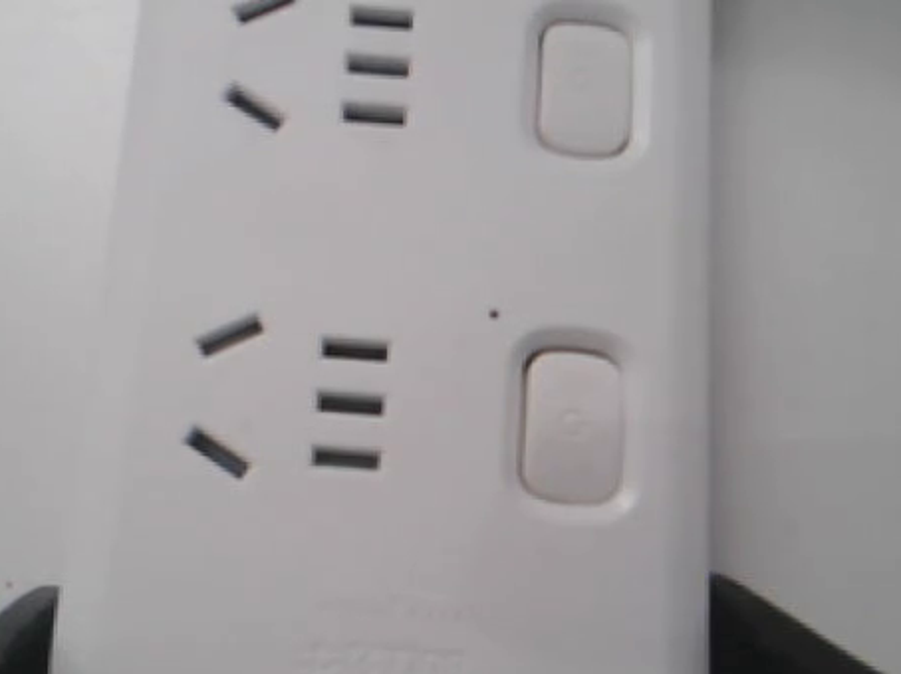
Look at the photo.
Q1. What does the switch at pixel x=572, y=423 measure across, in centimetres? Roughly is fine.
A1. about 1 centimetre

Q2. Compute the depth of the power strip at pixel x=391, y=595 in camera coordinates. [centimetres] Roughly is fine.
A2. about 10 centimetres

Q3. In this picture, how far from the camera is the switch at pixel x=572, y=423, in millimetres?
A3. about 109 millimetres

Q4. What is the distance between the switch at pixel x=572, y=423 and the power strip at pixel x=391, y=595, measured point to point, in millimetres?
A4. about 28 millimetres

